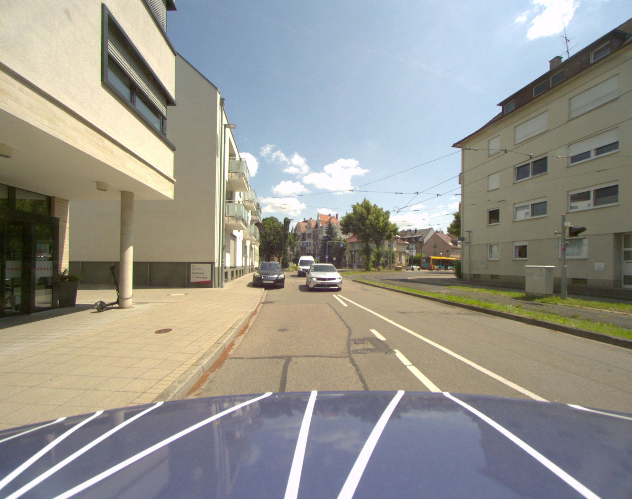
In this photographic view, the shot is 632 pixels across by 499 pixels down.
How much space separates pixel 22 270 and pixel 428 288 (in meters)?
13.5

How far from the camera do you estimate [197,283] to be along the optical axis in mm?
13332

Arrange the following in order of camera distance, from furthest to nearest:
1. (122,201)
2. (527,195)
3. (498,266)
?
(498,266)
(527,195)
(122,201)

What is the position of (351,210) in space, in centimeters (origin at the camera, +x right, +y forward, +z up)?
(553, 4108, 607)

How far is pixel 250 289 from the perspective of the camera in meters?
14.3

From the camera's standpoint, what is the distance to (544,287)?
10.5 meters

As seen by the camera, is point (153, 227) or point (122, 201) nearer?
point (122, 201)

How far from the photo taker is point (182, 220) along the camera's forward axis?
542 inches

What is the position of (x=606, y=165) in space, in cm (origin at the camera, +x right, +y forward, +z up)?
(1675, 1526, 482)

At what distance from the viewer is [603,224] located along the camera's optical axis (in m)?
15.2

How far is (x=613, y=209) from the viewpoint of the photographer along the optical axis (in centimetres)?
1479

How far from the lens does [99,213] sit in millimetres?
15149

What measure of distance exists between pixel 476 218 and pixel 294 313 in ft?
73.7

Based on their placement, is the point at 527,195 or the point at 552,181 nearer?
the point at 552,181

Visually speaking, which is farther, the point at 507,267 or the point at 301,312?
the point at 507,267

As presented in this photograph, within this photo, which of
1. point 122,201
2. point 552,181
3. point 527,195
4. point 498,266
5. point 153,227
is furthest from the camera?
point 498,266

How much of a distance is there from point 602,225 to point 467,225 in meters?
9.80

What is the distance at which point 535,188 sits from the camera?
18.9 m

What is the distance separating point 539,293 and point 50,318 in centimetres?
1635

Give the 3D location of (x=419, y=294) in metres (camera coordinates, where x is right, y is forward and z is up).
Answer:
(4.31, 10.69, -1.93)

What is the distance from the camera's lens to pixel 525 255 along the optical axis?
63.7 ft

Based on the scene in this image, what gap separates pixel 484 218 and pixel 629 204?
8935 millimetres

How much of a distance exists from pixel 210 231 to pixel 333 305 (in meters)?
8.36
